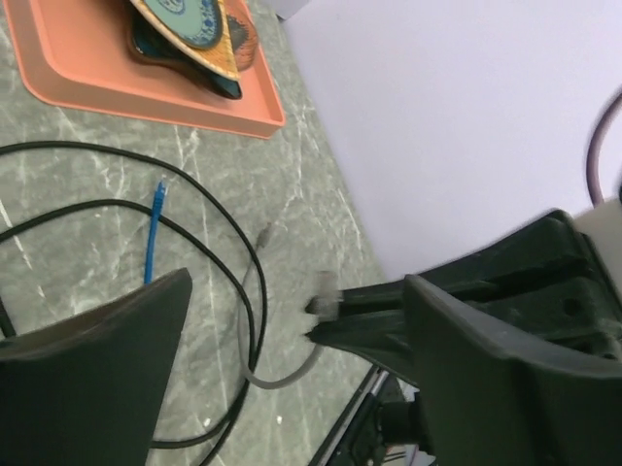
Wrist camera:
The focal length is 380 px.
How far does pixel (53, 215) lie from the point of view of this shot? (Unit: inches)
12.4 in
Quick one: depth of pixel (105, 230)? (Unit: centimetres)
35.1 cm
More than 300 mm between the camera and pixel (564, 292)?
no
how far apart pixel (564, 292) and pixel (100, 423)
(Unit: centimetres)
16.1 cm
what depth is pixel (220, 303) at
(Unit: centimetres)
43.3 cm
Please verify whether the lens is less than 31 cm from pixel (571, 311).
yes
